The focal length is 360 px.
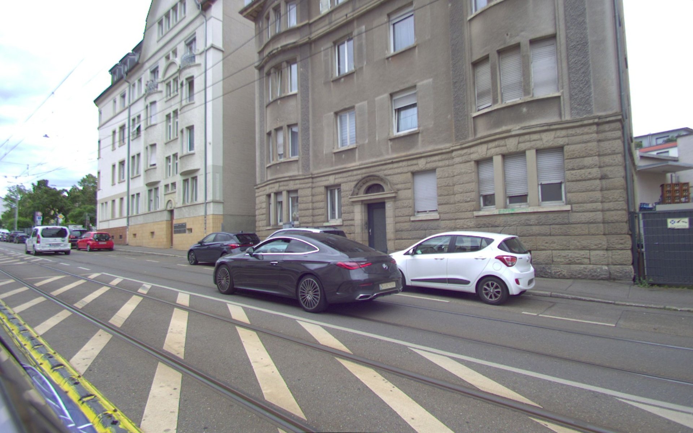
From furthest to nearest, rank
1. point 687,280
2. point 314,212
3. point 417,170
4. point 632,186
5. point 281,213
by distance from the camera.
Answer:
point 281,213, point 314,212, point 417,170, point 632,186, point 687,280

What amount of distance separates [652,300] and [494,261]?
3535mm

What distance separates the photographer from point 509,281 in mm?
7126

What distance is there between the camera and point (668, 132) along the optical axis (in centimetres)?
5857

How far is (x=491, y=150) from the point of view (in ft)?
36.8

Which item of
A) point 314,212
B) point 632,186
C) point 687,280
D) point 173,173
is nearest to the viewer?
point 687,280

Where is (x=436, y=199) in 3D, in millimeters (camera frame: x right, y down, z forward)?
(3460, -546, 13088)

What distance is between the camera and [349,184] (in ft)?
50.8

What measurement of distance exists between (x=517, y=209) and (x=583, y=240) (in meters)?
1.80

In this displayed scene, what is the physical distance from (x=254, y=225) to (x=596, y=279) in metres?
19.7

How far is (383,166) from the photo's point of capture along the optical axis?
14.4m

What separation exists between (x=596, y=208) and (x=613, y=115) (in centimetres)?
242

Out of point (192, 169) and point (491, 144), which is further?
point (192, 169)

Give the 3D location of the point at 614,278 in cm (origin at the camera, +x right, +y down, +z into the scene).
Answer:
(712, 160, 937)

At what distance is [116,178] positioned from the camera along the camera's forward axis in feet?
111

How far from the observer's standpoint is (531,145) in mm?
10395

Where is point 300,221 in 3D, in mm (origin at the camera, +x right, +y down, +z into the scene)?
(-1960, 275, 17138)

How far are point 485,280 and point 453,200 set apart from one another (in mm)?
5142

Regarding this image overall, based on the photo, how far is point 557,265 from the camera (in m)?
9.93

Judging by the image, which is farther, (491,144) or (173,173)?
(173,173)

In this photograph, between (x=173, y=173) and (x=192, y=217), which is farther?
(x=173, y=173)

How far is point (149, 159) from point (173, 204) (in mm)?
5118

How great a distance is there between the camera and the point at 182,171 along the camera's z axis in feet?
79.2
